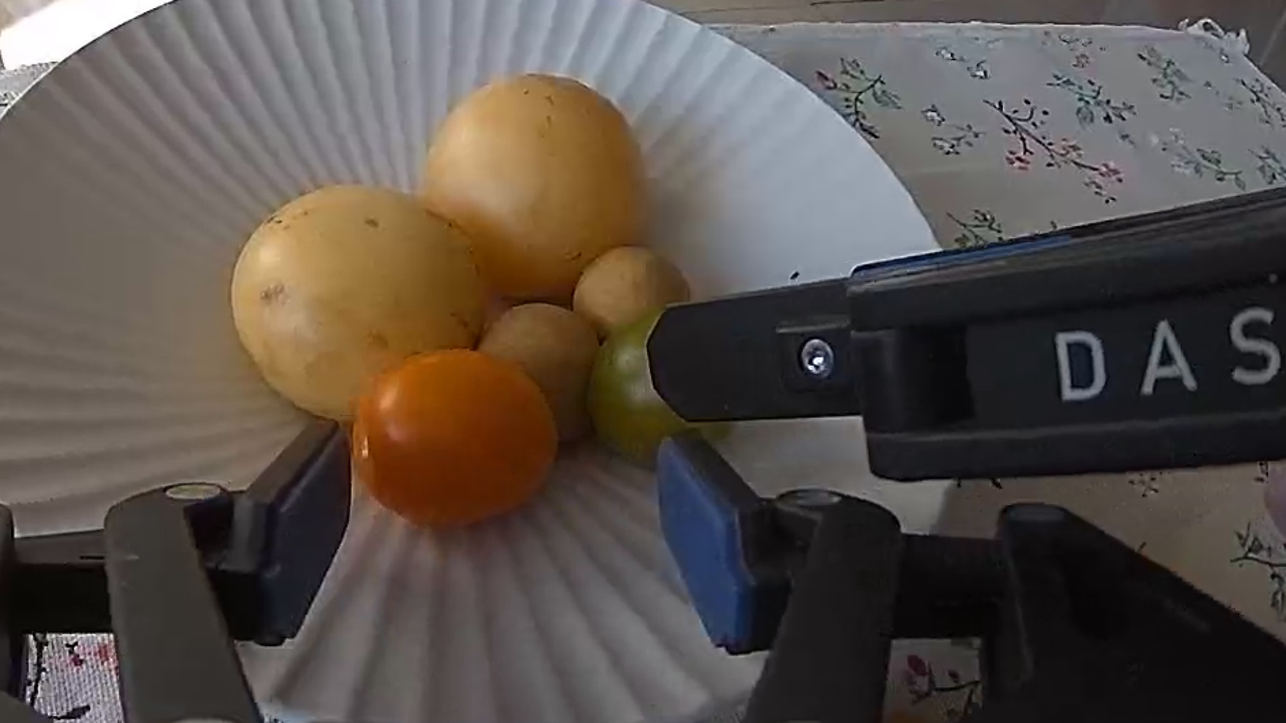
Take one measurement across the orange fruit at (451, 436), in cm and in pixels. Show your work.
Real span ~ 3.0 cm
Edge pixels: (431, 353), (473, 522)
Apparent span = sqrt((473 - 431)**2 + (522 - 353)**2) = 174 px
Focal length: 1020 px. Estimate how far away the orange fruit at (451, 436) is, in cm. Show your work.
Depth = focal length * real span / apparent span = 1020 * 3.0 / 174 = 17.6 cm
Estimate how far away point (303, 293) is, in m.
0.185
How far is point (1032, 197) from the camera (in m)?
0.302
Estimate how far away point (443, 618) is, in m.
0.151
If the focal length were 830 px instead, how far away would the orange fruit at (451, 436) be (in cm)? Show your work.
Depth = focal length * real span / apparent span = 830 * 3.0 / 174 = 14.3 cm
